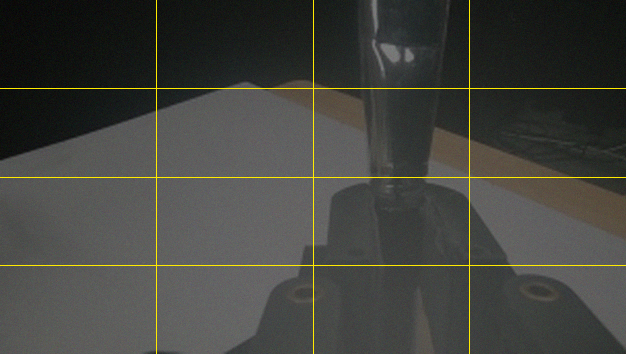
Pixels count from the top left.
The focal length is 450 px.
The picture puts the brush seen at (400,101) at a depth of 7.9 centimeters.
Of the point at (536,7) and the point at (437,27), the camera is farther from the point at (536,7).
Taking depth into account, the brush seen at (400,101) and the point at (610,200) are 43.3 centimeters apart.
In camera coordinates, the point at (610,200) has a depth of 41.1 centimeters.
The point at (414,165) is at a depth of 8.2 centimeters.
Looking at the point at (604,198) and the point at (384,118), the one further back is the point at (604,198).
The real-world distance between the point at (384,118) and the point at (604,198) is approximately 43.2 centimeters.
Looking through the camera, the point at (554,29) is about 180.2 centimeters away.
